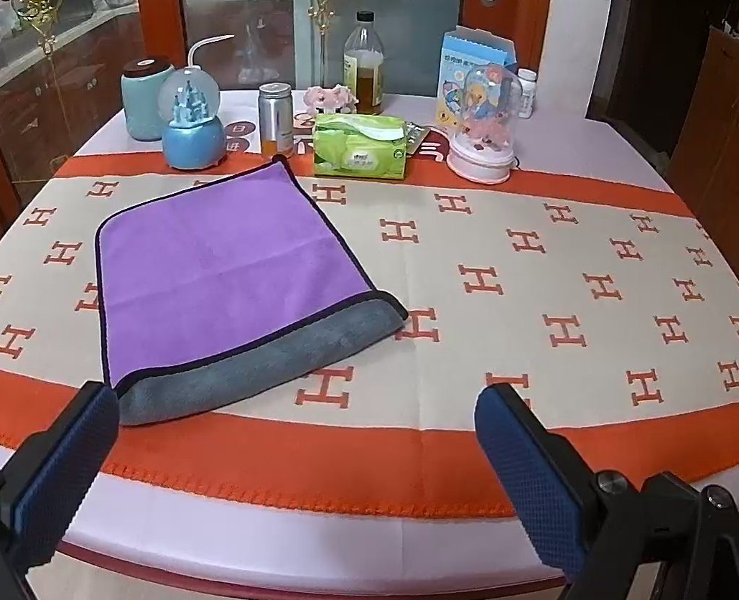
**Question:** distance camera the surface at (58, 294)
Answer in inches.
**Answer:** 16.6 in

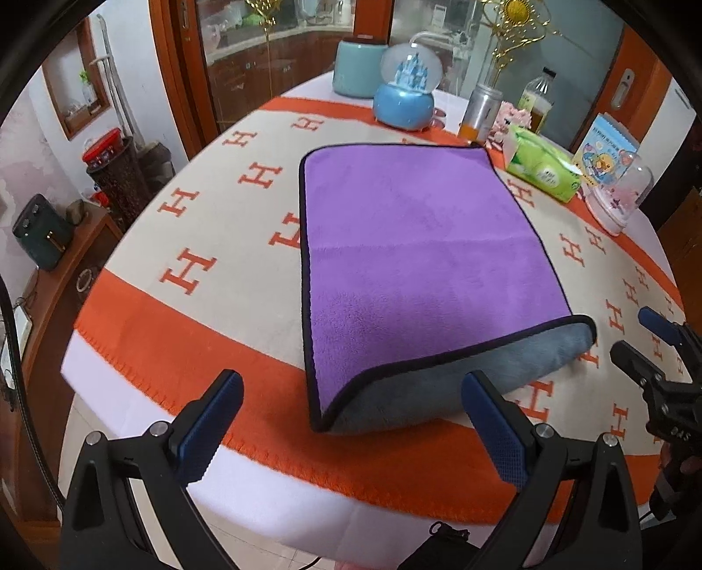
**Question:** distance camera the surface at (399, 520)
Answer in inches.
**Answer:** 5.7 in

